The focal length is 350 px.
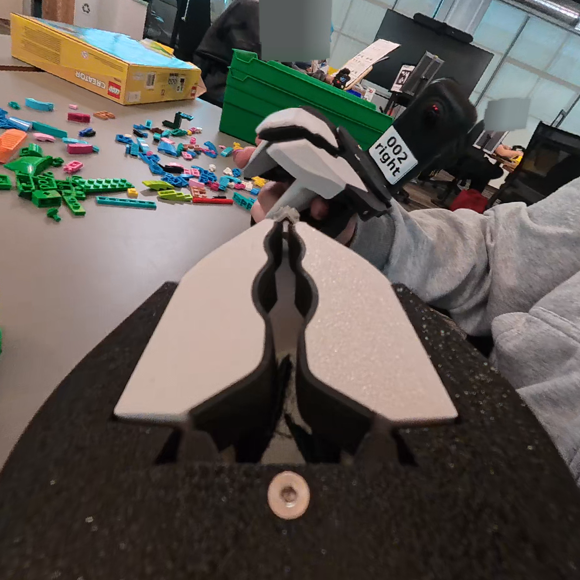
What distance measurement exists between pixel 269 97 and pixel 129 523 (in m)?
0.604

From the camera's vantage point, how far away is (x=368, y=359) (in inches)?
3.02

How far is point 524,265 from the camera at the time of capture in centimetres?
32.0

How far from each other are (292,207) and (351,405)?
17.3 cm

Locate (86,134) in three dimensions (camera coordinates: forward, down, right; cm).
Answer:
(37.1, -17.4, -22.7)

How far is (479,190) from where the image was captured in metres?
4.103

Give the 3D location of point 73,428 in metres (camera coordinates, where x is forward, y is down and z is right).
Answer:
(0.064, 0.024, -0.038)

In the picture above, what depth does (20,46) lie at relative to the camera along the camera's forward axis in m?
0.484

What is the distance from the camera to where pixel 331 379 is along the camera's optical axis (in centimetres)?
7.2

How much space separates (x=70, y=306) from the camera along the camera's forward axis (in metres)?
0.196

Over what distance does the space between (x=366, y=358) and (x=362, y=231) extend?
0.246 m

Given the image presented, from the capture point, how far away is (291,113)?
7.82 inches

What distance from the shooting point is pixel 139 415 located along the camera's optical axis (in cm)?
6.6

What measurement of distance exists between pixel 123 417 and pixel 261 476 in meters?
0.028

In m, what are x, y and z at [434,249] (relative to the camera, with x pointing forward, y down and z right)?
(0.336, -0.041, 0.138)

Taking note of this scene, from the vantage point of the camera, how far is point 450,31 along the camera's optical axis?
441.8cm

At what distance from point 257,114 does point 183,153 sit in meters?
0.196
